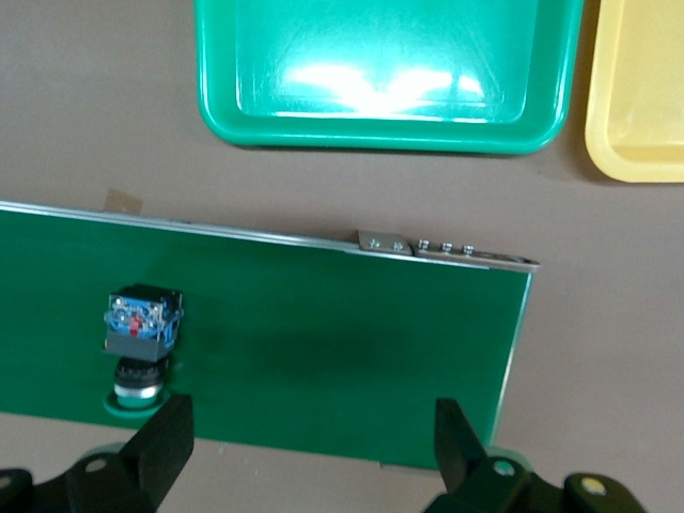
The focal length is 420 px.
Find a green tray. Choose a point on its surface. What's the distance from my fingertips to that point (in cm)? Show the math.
Where the fingertips would meet: at (317, 408), depth ≈ 16.4 cm
Green tray: at (440, 75), depth ≈ 29.6 cm
Ahead = object depth - fingertip depth = 29.6 - 16.4 = 13.2 cm
Right of the fingertips ≈ 8.0 cm
Down from the fingertips ≈ -19.2 cm
Total distance = √(ahead² + right² + down²) = √(13.2² + 8.0² + (-19.2)²) = 24.6 cm
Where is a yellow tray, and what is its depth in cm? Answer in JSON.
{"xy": [635, 112], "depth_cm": 29.5}
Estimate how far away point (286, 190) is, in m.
0.321
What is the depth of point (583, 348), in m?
0.340
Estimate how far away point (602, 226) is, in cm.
31.6
